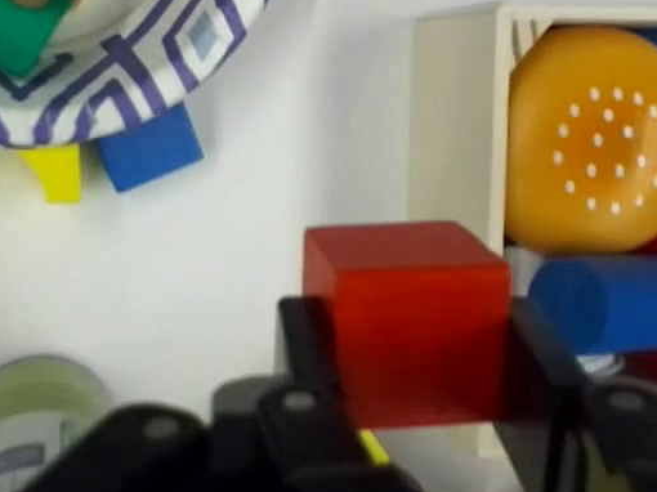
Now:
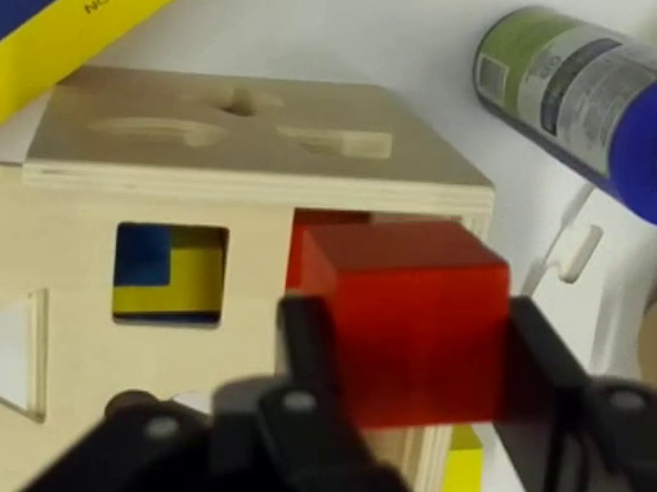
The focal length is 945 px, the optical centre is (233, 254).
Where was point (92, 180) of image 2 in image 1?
out of view
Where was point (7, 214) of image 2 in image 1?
out of view
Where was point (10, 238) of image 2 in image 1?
out of view
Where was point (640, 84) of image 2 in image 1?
out of view
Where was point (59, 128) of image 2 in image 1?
out of view
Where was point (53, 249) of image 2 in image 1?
out of view
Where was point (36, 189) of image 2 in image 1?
out of view
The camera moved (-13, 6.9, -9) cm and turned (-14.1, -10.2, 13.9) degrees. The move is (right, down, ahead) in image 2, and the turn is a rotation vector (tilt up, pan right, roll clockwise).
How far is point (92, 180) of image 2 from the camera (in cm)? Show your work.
Match in image 1: out of view, so can't triangulate
Depth by eye ~ 26.9 cm
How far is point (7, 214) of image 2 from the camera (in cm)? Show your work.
Match in image 1: out of view, so can't triangulate
Depth by eye ~ 28.3 cm
